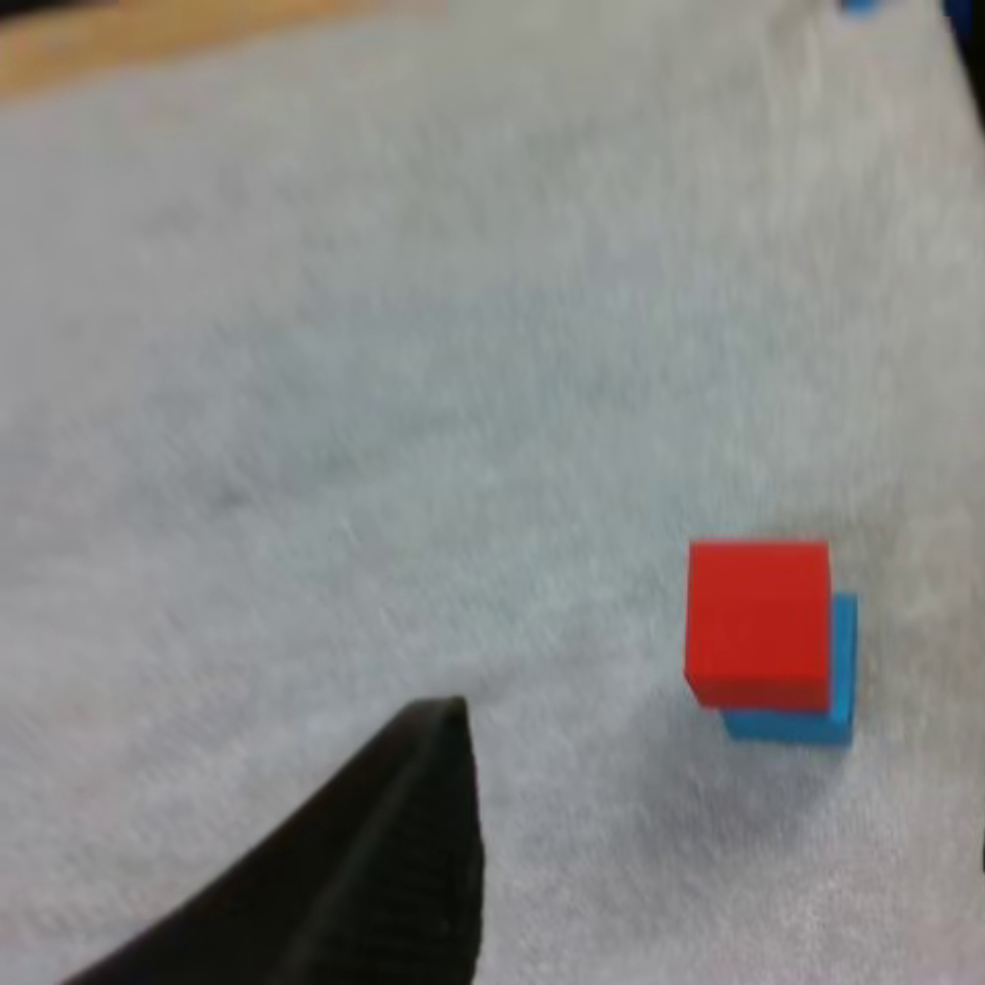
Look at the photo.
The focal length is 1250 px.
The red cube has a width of 38 mm.
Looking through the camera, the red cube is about 344 mm away.
